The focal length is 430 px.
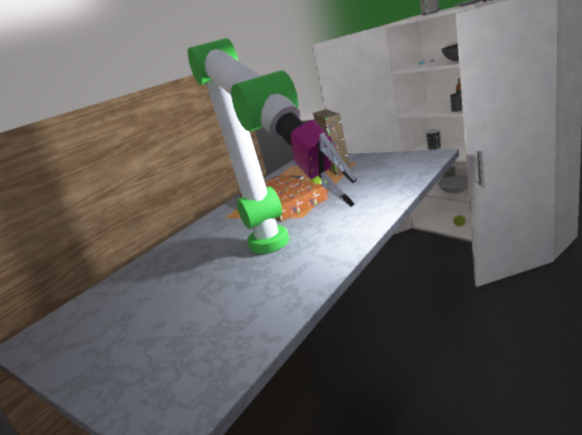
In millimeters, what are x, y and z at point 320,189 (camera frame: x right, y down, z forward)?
(96, -92, 1420)

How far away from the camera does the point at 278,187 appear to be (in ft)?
4.985

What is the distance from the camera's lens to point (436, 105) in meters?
2.491

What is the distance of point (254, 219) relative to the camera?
3.760 feet

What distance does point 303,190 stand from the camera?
143.1cm

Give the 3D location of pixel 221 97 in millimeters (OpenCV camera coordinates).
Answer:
(-173, -298, 1061)

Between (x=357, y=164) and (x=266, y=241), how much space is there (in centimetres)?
68.8

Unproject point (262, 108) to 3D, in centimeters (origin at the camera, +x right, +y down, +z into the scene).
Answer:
(-5.1, -19.8, 77.4)

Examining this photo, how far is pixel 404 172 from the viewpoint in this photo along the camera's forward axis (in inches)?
59.33

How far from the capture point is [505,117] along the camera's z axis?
71.07 inches

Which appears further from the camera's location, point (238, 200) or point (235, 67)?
point (238, 200)

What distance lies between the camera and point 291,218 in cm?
137.7

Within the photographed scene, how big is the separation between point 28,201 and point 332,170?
1.054 meters

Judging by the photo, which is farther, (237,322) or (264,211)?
(264,211)

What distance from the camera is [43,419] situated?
1399 millimetres

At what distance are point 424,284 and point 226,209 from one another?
1.175 metres

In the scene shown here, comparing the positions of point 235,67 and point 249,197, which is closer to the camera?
point 235,67

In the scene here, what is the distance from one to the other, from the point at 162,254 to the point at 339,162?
2.825 ft

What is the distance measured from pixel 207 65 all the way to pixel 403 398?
134.1 centimetres

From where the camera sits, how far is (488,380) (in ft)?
5.195

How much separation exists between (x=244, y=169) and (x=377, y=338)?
1161mm
